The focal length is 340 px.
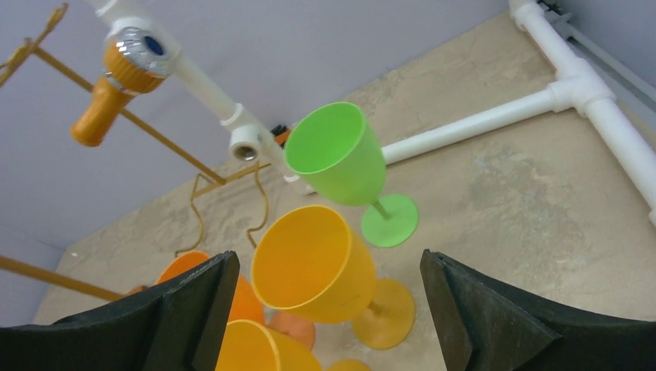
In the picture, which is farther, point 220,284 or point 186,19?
point 186,19

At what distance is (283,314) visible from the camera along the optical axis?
1.370ft

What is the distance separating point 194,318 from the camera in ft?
0.330

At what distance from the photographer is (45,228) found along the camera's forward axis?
0.788 m

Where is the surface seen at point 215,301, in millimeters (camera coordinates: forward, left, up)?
(118, 42, -39)

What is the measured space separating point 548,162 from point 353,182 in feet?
0.726

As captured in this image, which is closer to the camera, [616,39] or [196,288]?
[196,288]

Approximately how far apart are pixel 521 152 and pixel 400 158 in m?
0.143

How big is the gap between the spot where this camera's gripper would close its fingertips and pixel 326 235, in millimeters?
129

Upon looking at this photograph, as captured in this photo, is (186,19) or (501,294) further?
(186,19)

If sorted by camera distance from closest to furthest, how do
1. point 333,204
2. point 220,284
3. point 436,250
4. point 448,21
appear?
point 220,284 < point 436,250 < point 333,204 < point 448,21

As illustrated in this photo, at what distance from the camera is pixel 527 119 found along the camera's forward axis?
1.302 feet

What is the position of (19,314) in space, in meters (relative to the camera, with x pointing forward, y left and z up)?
(0.722, 0.683, -0.271)

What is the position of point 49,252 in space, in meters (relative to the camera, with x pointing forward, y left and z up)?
(0.825, 0.709, -0.155)

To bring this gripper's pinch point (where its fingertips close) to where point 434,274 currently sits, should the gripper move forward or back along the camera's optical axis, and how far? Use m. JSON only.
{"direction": "back", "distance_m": 0.019}

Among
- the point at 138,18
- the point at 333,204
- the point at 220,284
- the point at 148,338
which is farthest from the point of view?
the point at 333,204

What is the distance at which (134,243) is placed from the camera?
2.263 feet

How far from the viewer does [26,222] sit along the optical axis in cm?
76.4

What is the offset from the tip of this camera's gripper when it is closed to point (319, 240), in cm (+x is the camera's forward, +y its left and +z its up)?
(13.2, 1.0, -1.6)

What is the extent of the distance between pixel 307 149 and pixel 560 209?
256 mm

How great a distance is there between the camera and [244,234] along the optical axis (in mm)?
537

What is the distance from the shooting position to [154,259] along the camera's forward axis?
0.624 metres

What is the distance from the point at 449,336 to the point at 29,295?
988 mm

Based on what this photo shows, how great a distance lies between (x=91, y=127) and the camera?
23.7 centimetres

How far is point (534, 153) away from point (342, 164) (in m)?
0.236

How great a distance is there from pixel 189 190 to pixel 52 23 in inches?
15.21

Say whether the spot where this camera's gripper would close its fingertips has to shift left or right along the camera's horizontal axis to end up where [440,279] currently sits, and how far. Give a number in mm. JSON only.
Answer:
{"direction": "right", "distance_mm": 41}
